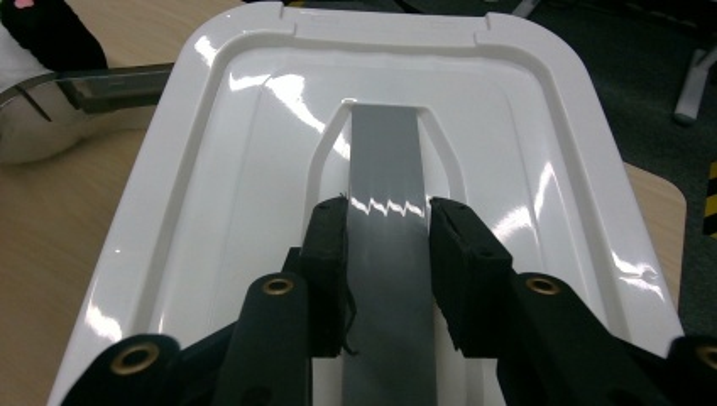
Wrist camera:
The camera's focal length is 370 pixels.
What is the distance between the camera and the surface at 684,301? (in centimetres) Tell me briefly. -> Somewhere near 100.5 cm.
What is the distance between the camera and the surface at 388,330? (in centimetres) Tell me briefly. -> Somewhere near 10.3 cm.
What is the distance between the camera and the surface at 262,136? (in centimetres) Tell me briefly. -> Somewhere near 17.6 cm.
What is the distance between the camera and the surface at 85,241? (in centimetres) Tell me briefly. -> Somewhere near 30.8 cm.
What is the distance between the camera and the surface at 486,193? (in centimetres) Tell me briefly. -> Somewhere near 16.3 cm.
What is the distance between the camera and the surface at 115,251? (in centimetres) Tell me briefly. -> Somewhere near 13.2 cm.
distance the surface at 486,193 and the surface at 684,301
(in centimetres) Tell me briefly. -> Estimated: 122.2 cm.
